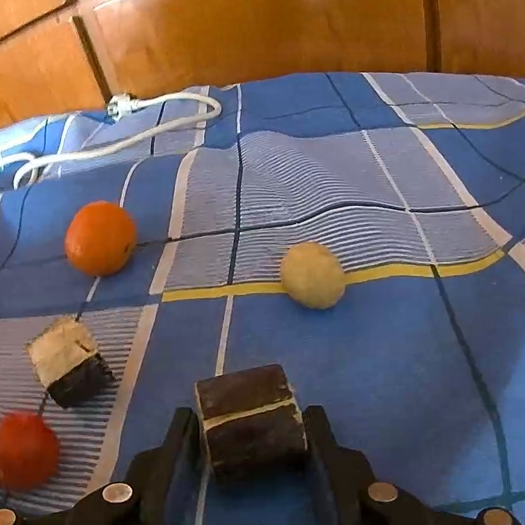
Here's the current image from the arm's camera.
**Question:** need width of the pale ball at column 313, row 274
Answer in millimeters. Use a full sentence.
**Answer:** In reality, the pale ball at column 313, row 274 is 29 mm wide.

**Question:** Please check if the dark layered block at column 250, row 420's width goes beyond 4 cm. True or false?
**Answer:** false

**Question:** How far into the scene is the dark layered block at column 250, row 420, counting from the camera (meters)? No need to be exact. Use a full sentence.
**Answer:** From where the picture was taken, the dark layered block at column 250, row 420 is about 0.10 m away.

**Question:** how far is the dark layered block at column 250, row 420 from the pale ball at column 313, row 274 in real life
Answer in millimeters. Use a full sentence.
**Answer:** The estimated distance from the dark layered block at column 250, row 420 to the pale ball at column 313, row 274 is 69 mm.

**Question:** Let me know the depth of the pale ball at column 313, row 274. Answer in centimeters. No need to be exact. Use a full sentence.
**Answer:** From the viewpoint of this photo, the pale ball at column 313, row 274 is 15 cm away.

